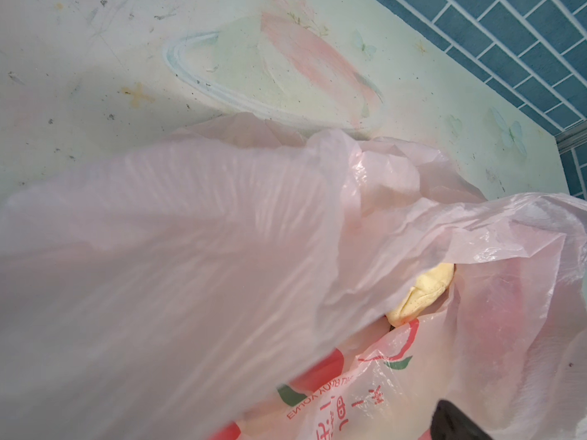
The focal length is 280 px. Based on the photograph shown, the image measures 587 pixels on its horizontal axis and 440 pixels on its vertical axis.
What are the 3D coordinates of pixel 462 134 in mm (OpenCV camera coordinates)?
(281, -128, 473)

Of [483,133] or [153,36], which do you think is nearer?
[153,36]

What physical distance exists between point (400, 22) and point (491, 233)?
0.432m

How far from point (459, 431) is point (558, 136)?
0.916 meters

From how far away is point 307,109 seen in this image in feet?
1.081

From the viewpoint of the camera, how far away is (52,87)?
8.67 inches

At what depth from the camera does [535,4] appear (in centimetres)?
48.9

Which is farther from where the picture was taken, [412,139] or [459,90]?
[459,90]

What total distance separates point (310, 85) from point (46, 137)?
0.833ft

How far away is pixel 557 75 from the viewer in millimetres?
583

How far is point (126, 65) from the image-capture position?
0.252 meters

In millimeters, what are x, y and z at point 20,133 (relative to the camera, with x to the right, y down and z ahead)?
(-182, -53, 201)

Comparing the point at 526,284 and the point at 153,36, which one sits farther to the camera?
the point at 153,36

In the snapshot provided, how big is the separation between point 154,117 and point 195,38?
0.097 m

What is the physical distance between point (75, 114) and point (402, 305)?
0.292 m

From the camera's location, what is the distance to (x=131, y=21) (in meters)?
0.269

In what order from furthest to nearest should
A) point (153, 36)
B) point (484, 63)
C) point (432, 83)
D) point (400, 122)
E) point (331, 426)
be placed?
1. point (484, 63)
2. point (432, 83)
3. point (400, 122)
4. point (153, 36)
5. point (331, 426)

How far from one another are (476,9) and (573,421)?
22.75 inches

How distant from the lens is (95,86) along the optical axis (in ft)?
0.769

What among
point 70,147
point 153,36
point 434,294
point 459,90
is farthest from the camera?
point 459,90

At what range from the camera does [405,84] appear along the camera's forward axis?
1.453 feet

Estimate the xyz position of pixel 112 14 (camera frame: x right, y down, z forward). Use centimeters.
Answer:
(-15.2, -16.0, 26.3)

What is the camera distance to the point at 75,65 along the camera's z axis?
233 mm
